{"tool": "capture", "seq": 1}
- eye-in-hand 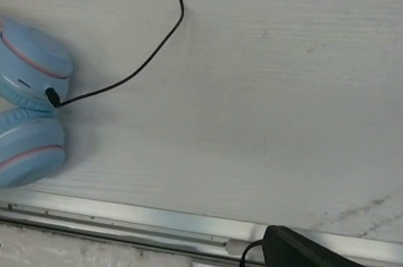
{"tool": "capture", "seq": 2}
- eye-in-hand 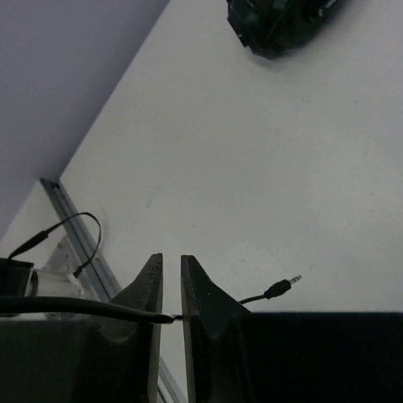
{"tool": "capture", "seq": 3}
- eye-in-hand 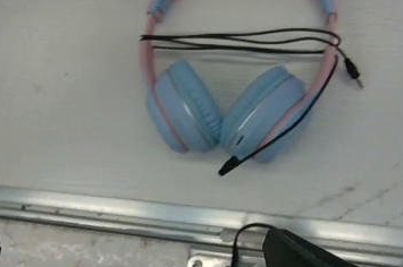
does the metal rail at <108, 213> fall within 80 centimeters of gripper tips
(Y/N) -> Y
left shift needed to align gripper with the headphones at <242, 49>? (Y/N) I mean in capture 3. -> N
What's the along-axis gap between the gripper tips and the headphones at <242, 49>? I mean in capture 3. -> 29 centimeters.
